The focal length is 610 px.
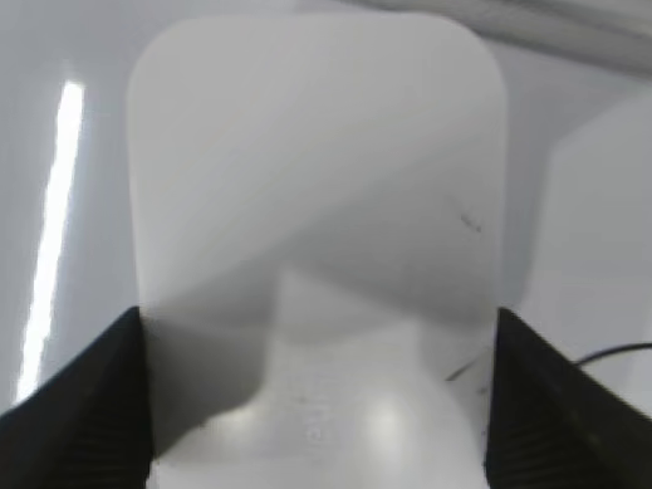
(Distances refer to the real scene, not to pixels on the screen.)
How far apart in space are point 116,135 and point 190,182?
0.323 feet

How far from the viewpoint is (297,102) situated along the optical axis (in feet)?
0.308

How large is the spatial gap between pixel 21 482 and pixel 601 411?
0.070m

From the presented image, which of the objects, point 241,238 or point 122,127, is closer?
point 241,238

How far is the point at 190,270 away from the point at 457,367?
0.157 ft

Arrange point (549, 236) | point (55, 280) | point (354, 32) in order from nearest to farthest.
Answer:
point (354, 32) < point (549, 236) < point (55, 280)

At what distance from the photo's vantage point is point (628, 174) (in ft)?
0.530

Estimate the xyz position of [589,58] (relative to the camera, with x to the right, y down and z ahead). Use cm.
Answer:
(6.6, -4.7, 15.4)

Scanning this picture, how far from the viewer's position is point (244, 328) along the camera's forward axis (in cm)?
10.4

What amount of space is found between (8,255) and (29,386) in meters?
0.048

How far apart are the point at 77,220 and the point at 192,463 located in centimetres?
10.9

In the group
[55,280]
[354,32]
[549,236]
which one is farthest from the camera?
[55,280]

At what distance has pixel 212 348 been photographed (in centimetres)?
10.6

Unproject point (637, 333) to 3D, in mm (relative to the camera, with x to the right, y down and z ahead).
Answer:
(86, 25, 174)

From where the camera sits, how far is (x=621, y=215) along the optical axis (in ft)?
0.542

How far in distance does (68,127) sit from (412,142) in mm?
130

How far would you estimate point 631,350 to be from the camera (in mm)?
176

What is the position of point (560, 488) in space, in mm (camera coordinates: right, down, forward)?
(31, 32, 84)

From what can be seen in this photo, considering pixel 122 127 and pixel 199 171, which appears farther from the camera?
pixel 122 127

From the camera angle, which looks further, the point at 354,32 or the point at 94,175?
the point at 94,175

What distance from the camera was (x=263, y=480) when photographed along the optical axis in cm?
11.3

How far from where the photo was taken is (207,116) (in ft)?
0.311

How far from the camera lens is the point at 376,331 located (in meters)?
0.104
